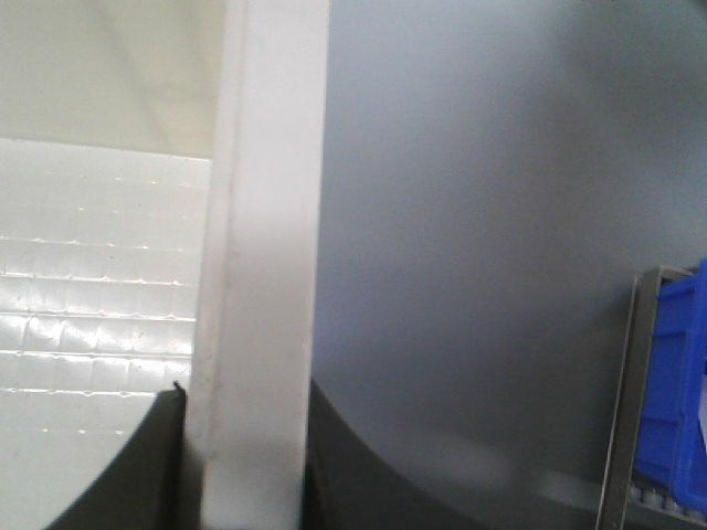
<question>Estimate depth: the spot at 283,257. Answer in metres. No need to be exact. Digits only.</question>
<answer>0.09</answer>
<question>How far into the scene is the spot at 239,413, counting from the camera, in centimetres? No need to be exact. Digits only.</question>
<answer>8</answer>
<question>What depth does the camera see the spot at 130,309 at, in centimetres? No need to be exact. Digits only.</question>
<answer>28</answer>
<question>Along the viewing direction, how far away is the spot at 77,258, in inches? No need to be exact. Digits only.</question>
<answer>11</answer>
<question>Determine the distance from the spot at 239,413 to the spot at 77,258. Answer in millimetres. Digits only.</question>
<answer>234</answer>
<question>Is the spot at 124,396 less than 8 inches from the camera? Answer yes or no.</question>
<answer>no</answer>
